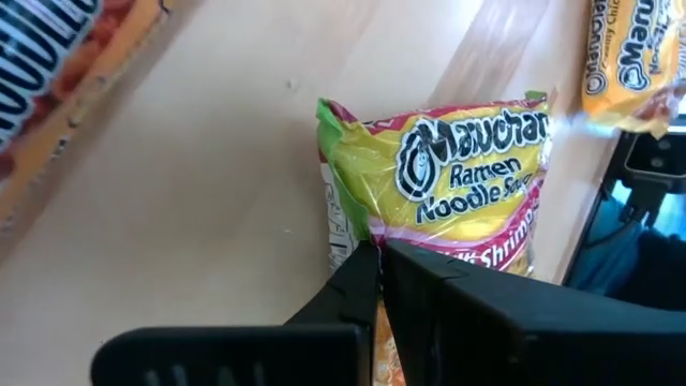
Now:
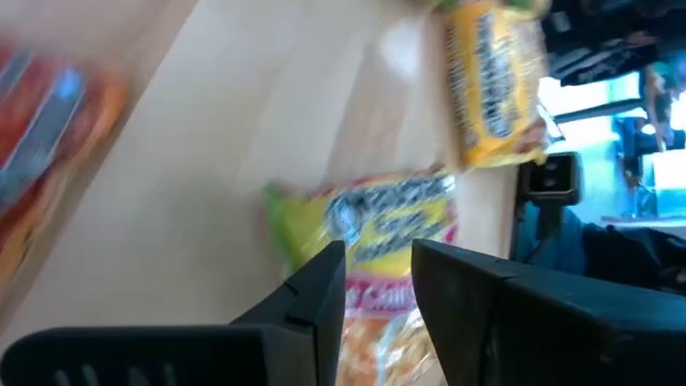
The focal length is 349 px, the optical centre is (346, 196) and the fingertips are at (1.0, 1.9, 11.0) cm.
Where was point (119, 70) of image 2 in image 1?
out of view
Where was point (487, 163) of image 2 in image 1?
[601, 119]
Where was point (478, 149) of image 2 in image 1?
[601, 98]
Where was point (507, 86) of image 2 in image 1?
[662, 29]
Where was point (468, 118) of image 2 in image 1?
[604, 57]
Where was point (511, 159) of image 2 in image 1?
[627, 123]
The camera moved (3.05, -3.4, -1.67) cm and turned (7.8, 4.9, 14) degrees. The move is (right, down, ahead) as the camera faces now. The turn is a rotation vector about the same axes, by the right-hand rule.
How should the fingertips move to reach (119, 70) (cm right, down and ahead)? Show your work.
In image 1: out of view, so can't triangulate
Depth by eye ≈ 11.6 cm
Right of the camera ≈ -7.7 cm
Down from the camera ≈ -4.3 cm
From the fingertips = (right, down, depth) − fingertips = (-7.7, -4.3, 11.6) − (1.0, 1.9, 11.0) = (-8.7, -6.2, 0.6) cm
Is that point where the fingertips would close? no
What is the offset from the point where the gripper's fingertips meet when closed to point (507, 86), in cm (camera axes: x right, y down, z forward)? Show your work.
In image 1: (662, 29)
Lens distortion: small
Corrected for the turn = (662, 29) rotated by (-7.8, -4.9, -14) degrees = (558, 34)
Shift in y = 34 − 86 = -52 px
Pixels from centre = 34 − 196 = -162 px
Depth = (focal length × move down − pixels from centre × move ahead) / shift = (349 × (-3.4) − (-162) × (-1.67)) / (-52) = (-1186.6 − 270.54) / (-52) = -1457.14 / (-52) = 28.0 cm
Right of the camera ≈ 13.1 cm
Down from the camera ≈ -9.0 cm
From the fingertips = (right, down, depth) − fingertips = (13.1, -9.0, 28.0) − (1.0, 1.9, 11.0) = (12.1, -10.9, 17.0) cm
Is that point where the fingertips would close? no
